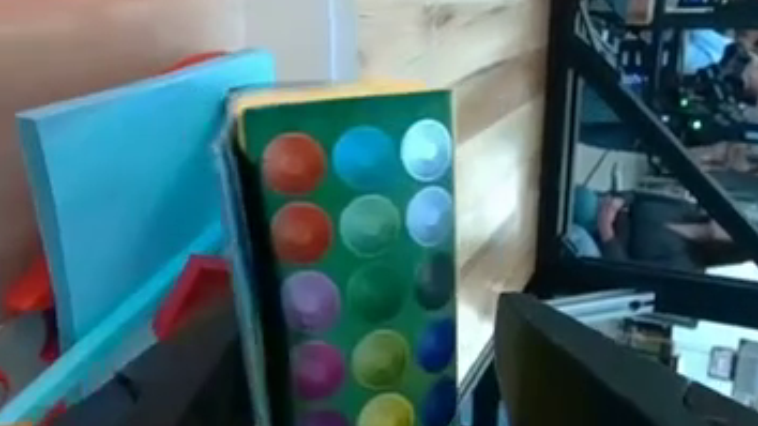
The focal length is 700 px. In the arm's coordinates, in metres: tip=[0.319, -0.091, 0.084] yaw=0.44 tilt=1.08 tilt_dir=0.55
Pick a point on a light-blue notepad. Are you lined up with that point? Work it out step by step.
Light-blue notepad: pixel (131, 200)
Where the gripper would land, going straight down: (52, 253)
Gap right in the picture ≈ 0.020 m
Gap up in the picture ≈ 0.007 m
Picture right, in the arm's axes = (cos(yaw), sin(yaw)) = (cos(0.44), sin(0.44)) = (0.905, 0.426)
Picture up, in the arm's axes = (-sin(yaw), cos(yaw)) = (-0.426, 0.905)
Move = gap right × picture right + gap up × picture up = 0.020 × (0.905, 0.426) + 0.007 × (-0.426, 0.905) = (0.015, 0.015) m
Goal = tip + move = (0.319, -0.091) + (0.015, 0.015) = (0.334, -0.076) m
Length of the move = √(0.015² + 0.015²) = 0.021 m
Lined up (within 0.02 m)? 0.021 ≥ 0.02, so no
